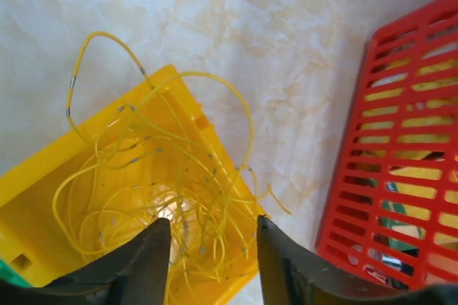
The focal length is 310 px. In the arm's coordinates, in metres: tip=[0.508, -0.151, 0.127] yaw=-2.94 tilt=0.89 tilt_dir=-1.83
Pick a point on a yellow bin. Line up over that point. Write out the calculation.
Yellow bin: pixel (7, 215)
Going straight down, the gripper lands at: (150, 199)
Offset right in the image ≈ -0.087 m
Offset up in the image ≈ 0.007 m (measured in the arm's xy plane; from this camera angle, the point appears below the landing spot)
Image right, in the arm's axes = (cos(yaw), sin(yaw)) = (cos(-2.94), sin(-2.94)) = (-0.980, -0.200)
Image up, in the arm's axes = (-sin(yaw), cos(yaw)) = (0.200, -0.980)
Move = offset right × image right + offset up × image up = -0.087 × (-0.980, -0.200) + 0.007 × (0.200, -0.980) = (0.087, 0.011) m
New position = tip + move = (0.508, -0.151) + (0.087, 0.011) = (0.595, -0.140) m
Distance to move = √(0.087² + 0.011²) = 0.088 m
Lined up before the move (within 0.02 m)? 0.088 ≥ 0.02, so no
